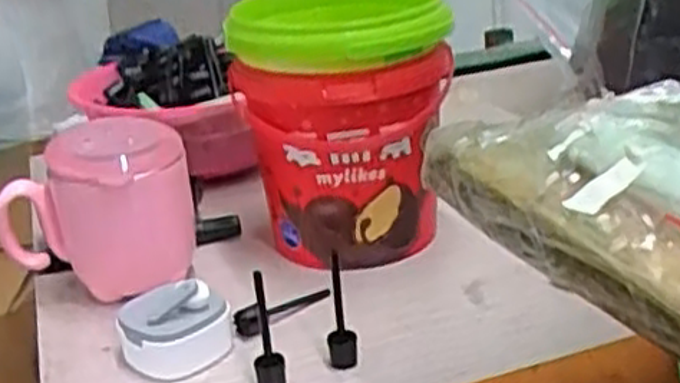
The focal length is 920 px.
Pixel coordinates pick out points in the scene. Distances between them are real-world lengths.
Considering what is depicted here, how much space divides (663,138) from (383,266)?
300mm

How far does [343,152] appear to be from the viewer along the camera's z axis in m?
0.533

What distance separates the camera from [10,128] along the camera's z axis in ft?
5.326

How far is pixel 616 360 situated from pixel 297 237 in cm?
21.3

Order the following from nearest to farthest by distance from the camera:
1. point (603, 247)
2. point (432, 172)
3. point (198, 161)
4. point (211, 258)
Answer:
point (603, 247) < point (432, 172) < point (211, 258) < point (198, 161)

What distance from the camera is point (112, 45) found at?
87.7cm

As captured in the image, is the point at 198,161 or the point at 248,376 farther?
the point at 198,161

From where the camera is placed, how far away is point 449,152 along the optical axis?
13.72 inches

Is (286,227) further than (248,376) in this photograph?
Yes

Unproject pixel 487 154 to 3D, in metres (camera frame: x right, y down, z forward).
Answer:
(0.054, -0.014, 0.337)

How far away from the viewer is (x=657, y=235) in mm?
260

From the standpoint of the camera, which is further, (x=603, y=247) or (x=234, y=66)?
(x=234, y=66)

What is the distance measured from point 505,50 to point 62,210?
62.4 centimetres

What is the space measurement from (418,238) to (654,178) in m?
0.300

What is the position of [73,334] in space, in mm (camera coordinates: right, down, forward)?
(-151, 82, 529)

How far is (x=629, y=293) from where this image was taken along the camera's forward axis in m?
0.250

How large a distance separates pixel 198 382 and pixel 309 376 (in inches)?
2.24

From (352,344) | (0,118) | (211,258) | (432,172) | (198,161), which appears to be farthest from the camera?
(0,118)

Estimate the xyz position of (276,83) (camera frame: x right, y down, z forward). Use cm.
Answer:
(-3.6, -6.1, 52.3)

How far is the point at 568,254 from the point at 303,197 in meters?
0.290

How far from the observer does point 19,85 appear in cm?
145.7

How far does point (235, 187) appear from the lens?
70.5 centimetres

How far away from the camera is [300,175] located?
54.7 cm
